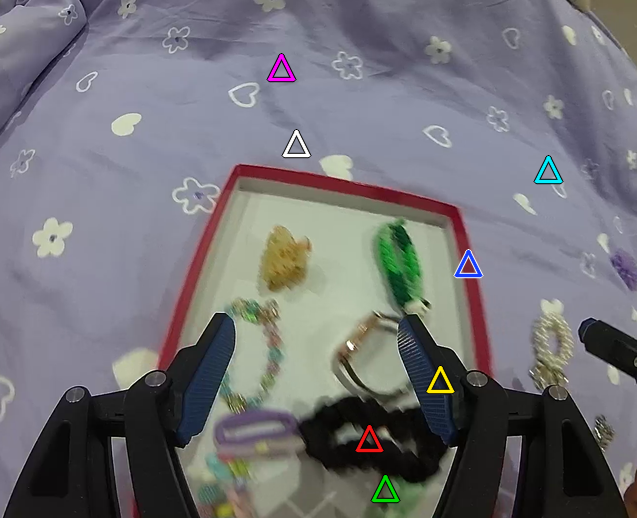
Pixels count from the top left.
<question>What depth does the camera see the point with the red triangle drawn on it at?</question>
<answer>0.152 metres.</answer>
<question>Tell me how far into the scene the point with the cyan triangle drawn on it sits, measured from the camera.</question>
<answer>0.371 metres.</answer>
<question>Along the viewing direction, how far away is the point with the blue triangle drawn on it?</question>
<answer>0.235 metres.</answer>
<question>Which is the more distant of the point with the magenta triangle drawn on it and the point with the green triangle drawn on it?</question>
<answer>The point with the magenta triangle drawn on it.</answer>
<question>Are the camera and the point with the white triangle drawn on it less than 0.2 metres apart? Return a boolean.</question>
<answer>False</answer>
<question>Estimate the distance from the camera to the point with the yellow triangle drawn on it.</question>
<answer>0.078 metres.</answer>
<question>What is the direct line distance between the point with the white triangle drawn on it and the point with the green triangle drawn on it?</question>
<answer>0.309 metres.</answer>
